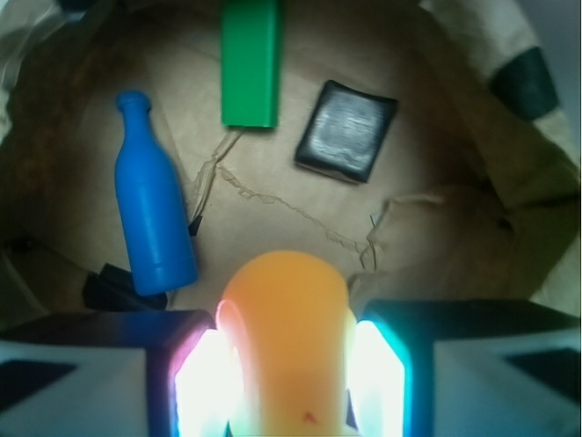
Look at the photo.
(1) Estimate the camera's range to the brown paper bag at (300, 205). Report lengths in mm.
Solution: 183 mm
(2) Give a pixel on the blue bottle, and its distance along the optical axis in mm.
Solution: (150, 205), 151 mm
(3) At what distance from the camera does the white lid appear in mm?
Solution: No white lid in view, so I can't say.
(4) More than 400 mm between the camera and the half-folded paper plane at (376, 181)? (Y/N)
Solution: I can't tell, because I don't see any half-folded paper plane.
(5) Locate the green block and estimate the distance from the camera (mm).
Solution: (247, 58), 148 mm
